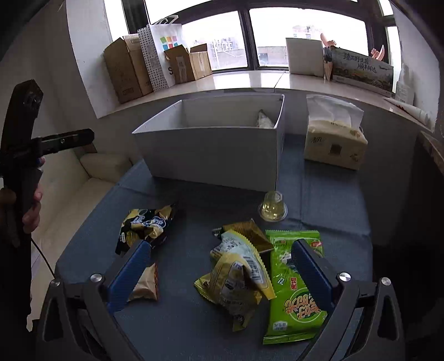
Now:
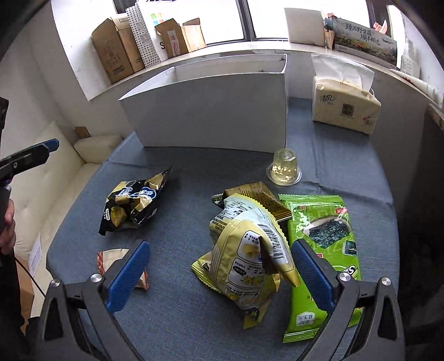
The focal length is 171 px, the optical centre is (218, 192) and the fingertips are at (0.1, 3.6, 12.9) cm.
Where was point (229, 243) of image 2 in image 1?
[223, 268]
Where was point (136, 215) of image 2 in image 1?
[150, 241]
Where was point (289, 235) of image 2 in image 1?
[271, 262]
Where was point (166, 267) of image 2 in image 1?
[173, 283]
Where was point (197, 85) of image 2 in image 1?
[202, 133]
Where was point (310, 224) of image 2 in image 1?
[289, 254]
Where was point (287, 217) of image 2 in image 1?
[270, 249]
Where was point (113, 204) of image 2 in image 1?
[128, 229]
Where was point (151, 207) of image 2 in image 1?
[162, 235]
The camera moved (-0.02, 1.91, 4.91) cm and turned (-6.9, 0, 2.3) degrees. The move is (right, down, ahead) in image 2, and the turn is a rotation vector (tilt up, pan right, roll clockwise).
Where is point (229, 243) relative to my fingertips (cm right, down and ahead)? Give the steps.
Same point in image 1: (223, 268)
Lens distortion: small
Corrected for the turn = (223, 268) rotated by (6.9, 0, -2.3) degrees = (225, 244)
Disparity in x = 225 - 229 = -4 px, too small to triangulate
Estimated depth ≈ 10.0 cm
Right of the camera = (x - centre x) × depth / focal length = (229 - 218) × 10.0 / 171 = 0.6 cm
Down from the camera = (y - centre y) × depth / focal length = (243 - 192) × 10.0 / 171 = 3.0 cm
From the fingertips = (right, down, depth) - fingertips = (0.6, 3.0, 10.0) - (0.1, 3.6, 12.9) = (0.5, -0.6, -2.9) cm
Between the fingers? maybe
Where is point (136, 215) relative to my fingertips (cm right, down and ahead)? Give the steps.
Same point in image 1: (150, 241)
Lens distortion: too large to triangulate
Estimated depth ≈ 17.1 cm
Right of the camera ≈ -9.0 cm
Down from the camera ≈ 2.5 cm
From the fingertips = (right, down, depth) - fingertips = (-9.0, 2.5, 17.1) - (0.1, 3.6, 12.9) = (-9.1, -1.1, 4.2) cm
Between the fingers? no
